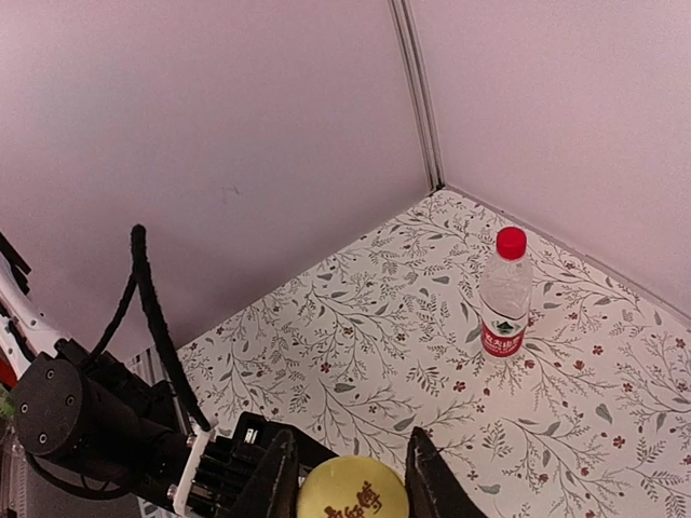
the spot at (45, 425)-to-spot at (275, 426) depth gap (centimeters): 7
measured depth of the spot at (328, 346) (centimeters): 59
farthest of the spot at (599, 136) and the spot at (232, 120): spot at (232, 120)
